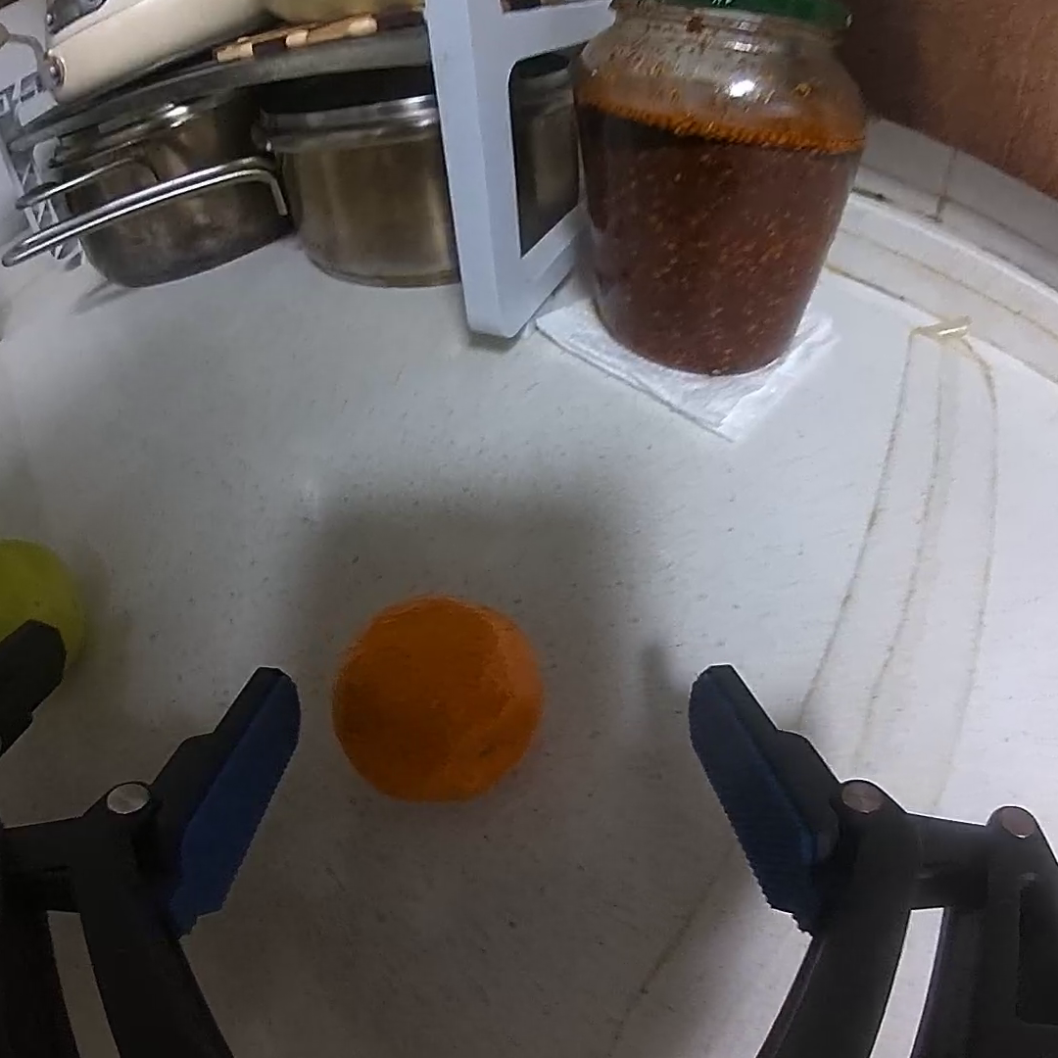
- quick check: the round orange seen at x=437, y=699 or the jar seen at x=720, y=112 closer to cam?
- The round orange.
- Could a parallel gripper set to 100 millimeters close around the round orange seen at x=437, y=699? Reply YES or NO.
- YES.
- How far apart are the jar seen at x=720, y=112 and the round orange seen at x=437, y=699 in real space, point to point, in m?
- About 0.17 meters.
